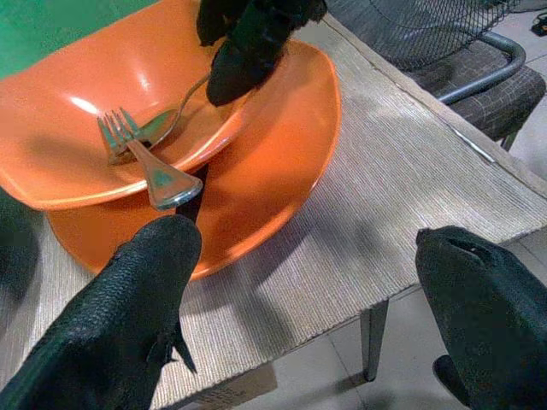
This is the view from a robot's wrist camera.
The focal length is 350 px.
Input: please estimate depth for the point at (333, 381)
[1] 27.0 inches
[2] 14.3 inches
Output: 1
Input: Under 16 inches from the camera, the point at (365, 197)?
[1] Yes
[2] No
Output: 1
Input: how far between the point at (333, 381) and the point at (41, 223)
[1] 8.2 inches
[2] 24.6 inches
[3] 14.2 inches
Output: 2
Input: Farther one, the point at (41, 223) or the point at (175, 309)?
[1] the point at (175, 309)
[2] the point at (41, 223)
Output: 2
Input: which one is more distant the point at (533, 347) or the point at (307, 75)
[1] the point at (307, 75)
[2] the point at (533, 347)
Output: 1
